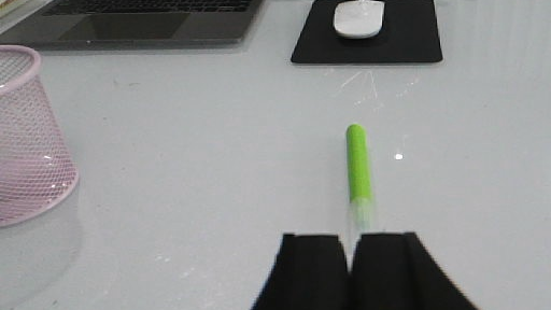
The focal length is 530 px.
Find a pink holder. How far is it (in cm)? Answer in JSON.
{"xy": [39, 174], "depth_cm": 36.8}
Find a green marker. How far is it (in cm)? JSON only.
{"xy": [362, 217], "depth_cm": 35.8}
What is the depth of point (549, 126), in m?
0.445
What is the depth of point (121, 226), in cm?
36.3
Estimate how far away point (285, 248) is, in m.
0.108
